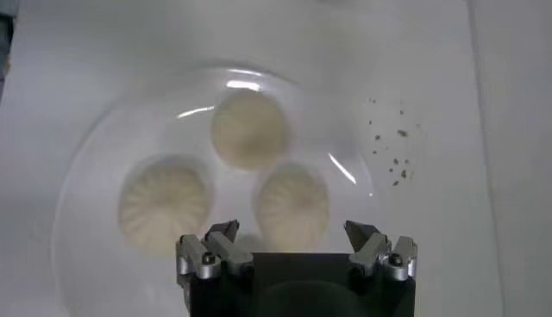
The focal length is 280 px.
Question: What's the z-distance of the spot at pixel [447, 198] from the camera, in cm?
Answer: Depth: 38.7 centimetres.

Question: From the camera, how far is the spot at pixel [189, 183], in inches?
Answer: It's 11.6 inches away.

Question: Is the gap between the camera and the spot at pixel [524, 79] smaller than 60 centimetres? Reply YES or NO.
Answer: YES.

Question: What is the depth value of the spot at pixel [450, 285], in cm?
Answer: The depth is 36.9 centimetres.

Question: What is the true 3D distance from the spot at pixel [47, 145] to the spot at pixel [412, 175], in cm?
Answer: approx 41.6 centimetres

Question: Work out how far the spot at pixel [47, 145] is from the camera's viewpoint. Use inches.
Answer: Maybe 10.5 inches.

